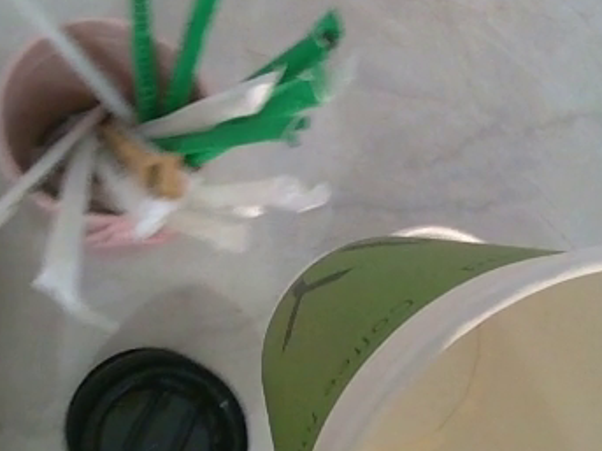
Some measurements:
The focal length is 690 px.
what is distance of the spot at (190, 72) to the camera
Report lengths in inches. 12.5
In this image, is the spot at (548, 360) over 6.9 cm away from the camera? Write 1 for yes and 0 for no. 1
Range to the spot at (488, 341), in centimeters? 16.7
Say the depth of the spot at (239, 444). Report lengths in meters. 0.353
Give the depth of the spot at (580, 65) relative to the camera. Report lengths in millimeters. 533
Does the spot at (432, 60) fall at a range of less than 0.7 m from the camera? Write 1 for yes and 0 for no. 1
